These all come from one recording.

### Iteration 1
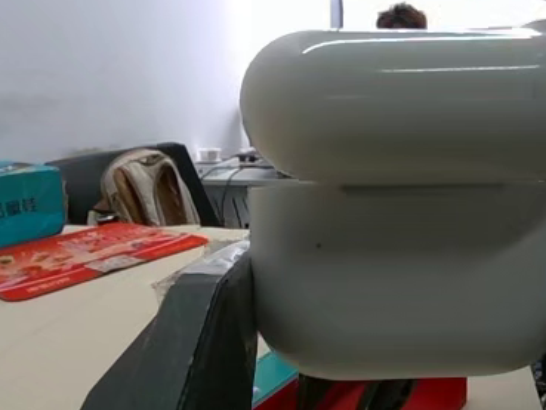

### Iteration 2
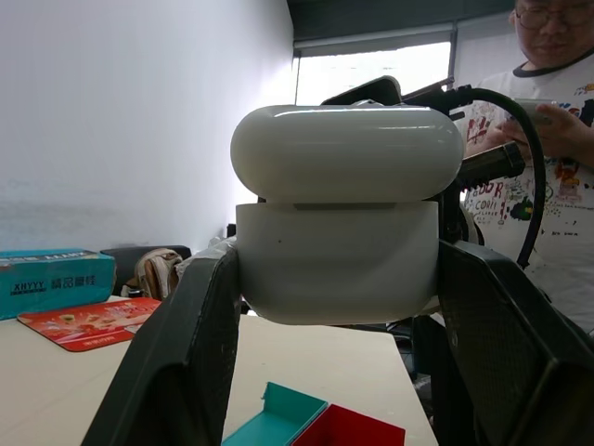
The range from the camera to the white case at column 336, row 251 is 9 centimeters.
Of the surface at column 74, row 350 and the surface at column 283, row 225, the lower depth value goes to the surface at column 283, row 225.
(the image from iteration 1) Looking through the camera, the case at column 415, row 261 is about 8 centimeters away.
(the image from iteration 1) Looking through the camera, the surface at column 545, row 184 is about 8 centimeters away.
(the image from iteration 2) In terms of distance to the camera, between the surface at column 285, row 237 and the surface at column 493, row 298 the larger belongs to the surface at column 285, row 237.
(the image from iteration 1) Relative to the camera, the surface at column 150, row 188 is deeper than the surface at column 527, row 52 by 111 centimeters.
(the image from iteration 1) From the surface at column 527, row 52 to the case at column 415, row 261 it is 3 centimeters.
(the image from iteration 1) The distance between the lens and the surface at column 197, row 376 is 6 centimeters.
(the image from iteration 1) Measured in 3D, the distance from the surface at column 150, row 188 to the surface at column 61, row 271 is 47 centimeters.
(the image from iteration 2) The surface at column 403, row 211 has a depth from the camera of 9 centimeters.
